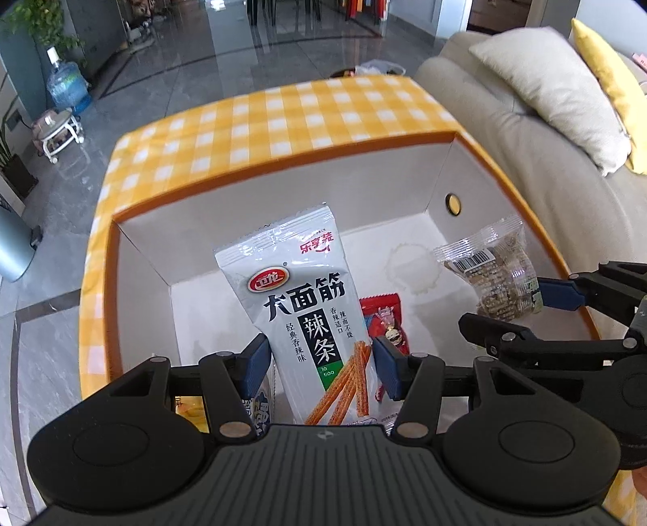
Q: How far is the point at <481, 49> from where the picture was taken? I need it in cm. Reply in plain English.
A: The z-distance from the camera to the point at <481, 49> is 46.0 cm.
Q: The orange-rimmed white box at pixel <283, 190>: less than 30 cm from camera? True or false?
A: true
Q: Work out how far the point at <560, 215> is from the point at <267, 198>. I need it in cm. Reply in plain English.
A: From the point at <560, 215> to the point at <267, 198> it is 49.9 cm.
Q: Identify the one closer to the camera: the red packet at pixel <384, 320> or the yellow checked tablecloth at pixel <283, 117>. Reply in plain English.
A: Between the red packet at pixel <384, 320> and the yellow checked tablecloth at pixel <283, 117>, the lens is nearest to the red packet.
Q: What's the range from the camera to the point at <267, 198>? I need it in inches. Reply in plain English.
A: From the lens, the point at <267, 198> is about 8.9 in away.
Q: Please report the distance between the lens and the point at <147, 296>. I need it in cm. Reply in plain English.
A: The point at <147, 296> sits 21.4 cm from the camera.
